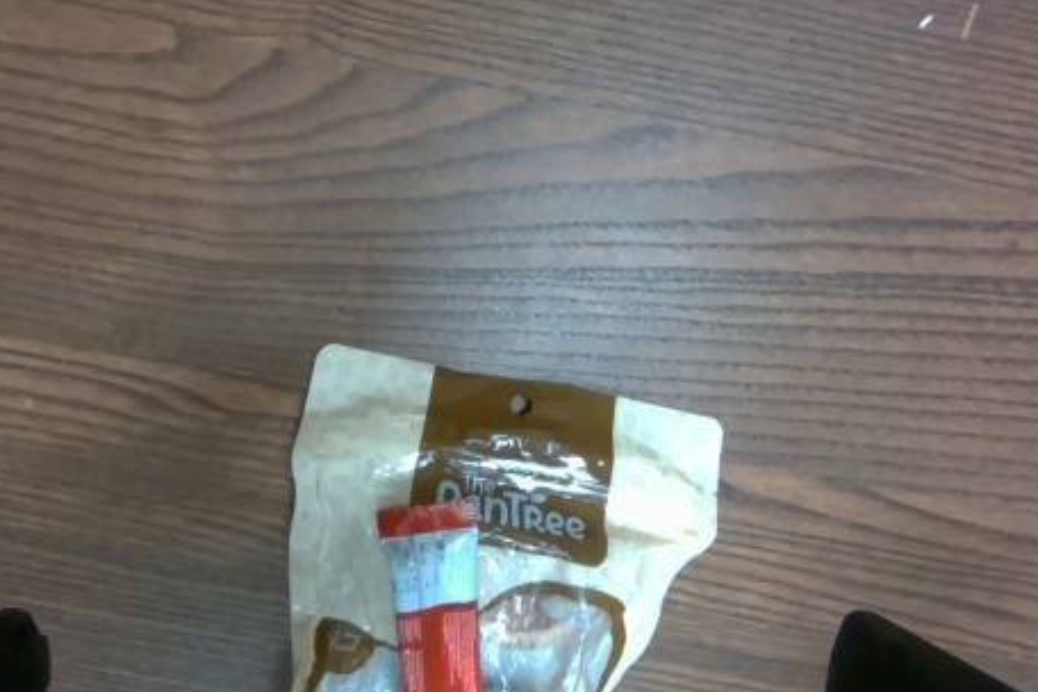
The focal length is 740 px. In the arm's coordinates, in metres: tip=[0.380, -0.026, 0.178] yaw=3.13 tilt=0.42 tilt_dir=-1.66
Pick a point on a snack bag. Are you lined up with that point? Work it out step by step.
Snack bag: pixel (579, 467)
Where the gripper would land: (407, 472)
Offset right in the image ≈ 0.062 m
Offset up in the image ≈ 0.002 m
Image right, in the arm's axes = (cos(yaw), sin(yaw)) = (cos(3.13), sin(3.13)) = (-1.000, 0.012)
Image up, in the arm's axes = (-sin(yaw), cos(yaw)) = (-0.012, -1.000)
Move = offset right * image right + offset up * image up = 0.062 * (-1.000, 0.012) + 0.002 * (-0.012, -1.000) = (-0.062, -0.001) m
Goal = tip + move = (0.380, -0.026) + (-0.062, -0.001) = (0.318, -0.027) m
Length of the move = sqrt((-0.062)^2 + (-0.001)^2) = 0.062 m
Lined up (within 0.02 m)? 0.062 >= 0.02, so no
